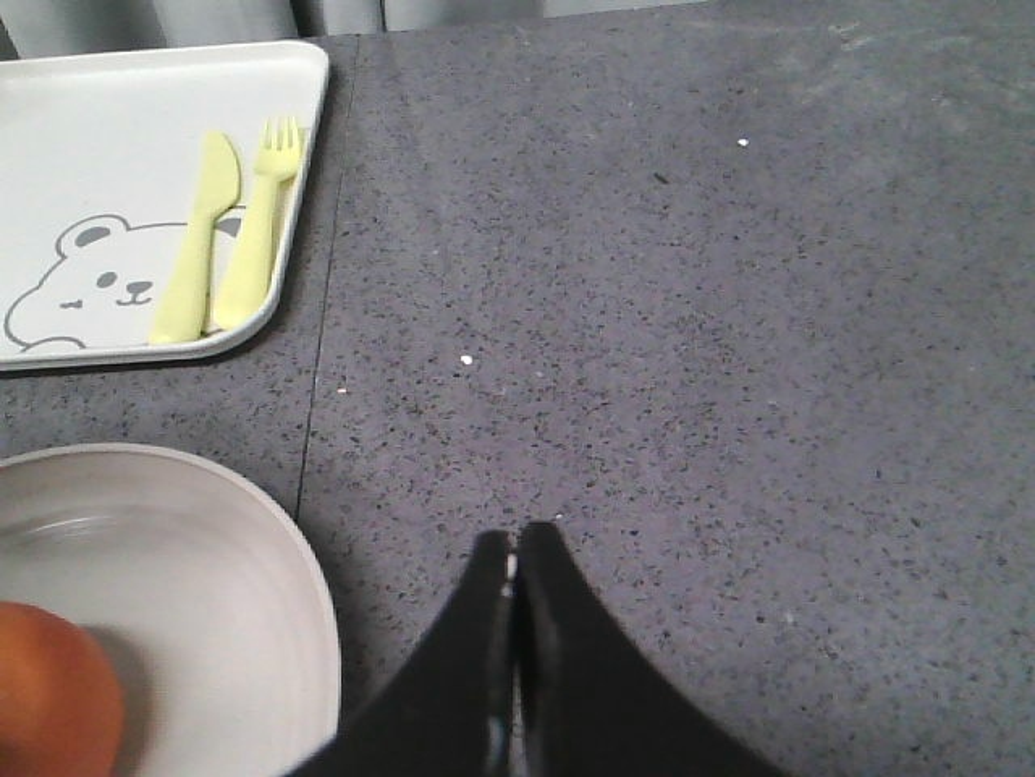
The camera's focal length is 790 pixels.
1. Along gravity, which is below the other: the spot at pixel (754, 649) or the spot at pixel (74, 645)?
the spot at pixel (754, 649)
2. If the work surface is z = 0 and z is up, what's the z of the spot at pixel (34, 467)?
25 mm
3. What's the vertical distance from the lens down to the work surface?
248 mm
